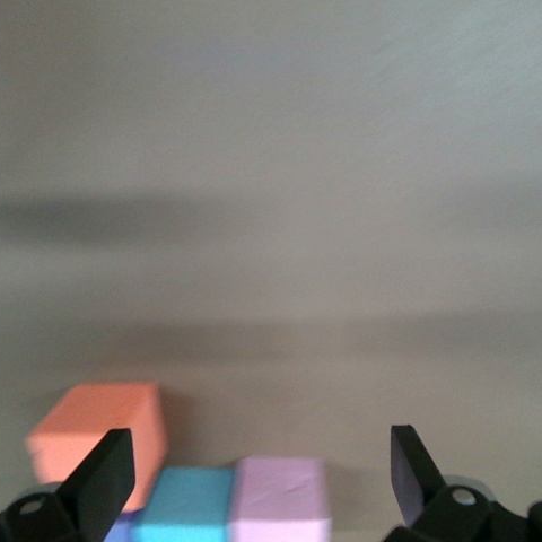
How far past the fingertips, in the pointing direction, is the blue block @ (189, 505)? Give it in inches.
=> Something like 5.3 inches.
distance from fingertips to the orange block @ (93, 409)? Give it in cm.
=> 18.6 centimeters.
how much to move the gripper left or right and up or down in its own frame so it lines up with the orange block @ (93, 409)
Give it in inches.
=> Move 4.9 inches to the left and 1.9 inches down.
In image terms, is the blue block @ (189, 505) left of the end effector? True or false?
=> True.
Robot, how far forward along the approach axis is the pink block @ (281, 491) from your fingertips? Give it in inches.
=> Roughly 5.2 inches ahead of the tips.
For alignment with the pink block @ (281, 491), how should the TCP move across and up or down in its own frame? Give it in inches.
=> In the gripper frame, pointing the fingers straight at the pink block @ (281, 491) calls for a shift of 0.2 inches to the right and 4.4 inches down.
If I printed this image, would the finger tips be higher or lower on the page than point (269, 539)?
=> In the image, the finger tips appear higher than point (269, 539).
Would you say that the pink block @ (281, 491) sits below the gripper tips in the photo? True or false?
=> True.
